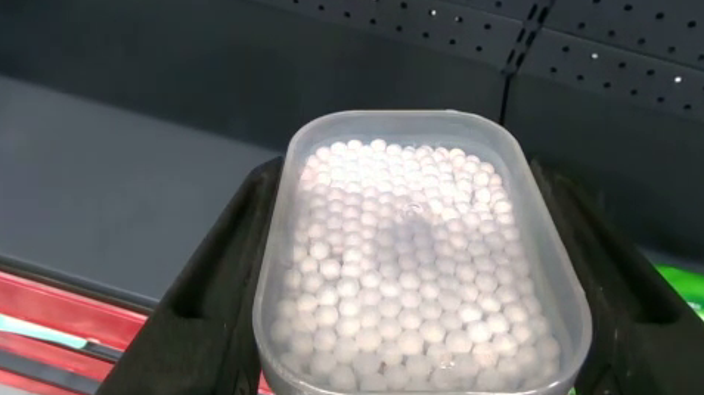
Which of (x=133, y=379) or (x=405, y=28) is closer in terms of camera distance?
(x=133, y=379)

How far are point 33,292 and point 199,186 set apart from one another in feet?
0.412

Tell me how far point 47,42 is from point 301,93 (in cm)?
22.2

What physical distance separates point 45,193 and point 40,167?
0.080 ft

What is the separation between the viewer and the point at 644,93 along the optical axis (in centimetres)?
43.4

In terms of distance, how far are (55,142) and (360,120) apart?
323 mm

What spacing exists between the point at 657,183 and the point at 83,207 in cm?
44.5

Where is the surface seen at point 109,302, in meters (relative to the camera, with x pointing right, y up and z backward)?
(-0.152, -0.067, -0.307)

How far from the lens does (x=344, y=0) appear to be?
441 mm

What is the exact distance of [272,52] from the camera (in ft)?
1.409

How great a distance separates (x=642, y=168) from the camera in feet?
1.316

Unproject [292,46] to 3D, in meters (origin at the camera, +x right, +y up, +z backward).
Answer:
(-0.053, 0.136, -0.436)

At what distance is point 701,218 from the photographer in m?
0.382

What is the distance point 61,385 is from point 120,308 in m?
0.931

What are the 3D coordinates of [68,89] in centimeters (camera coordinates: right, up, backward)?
(-22.6, 8.7, -38.8)

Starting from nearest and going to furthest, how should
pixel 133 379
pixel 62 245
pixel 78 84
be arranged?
pixel 133 379, pixel 62 245, pixel 78 84

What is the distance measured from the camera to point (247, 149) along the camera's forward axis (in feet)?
1.209

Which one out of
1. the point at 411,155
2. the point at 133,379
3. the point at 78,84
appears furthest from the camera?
the point at 78,84

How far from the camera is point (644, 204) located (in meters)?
0.383

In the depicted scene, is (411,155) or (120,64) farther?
(120,64)

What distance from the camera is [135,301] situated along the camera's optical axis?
0.303 meters

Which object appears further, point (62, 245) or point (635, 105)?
point (635, 105)

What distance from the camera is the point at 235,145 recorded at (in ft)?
1.215
